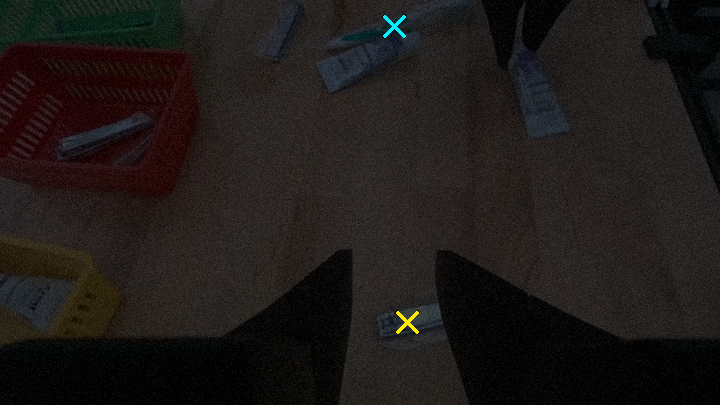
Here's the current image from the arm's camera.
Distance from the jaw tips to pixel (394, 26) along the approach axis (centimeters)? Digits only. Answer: 30.8
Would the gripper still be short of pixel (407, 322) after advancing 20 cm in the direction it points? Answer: no
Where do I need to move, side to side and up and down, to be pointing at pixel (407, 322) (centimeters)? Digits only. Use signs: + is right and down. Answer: 1.8, 9.6
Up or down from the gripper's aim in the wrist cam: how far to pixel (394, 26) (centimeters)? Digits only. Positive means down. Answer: -10.0
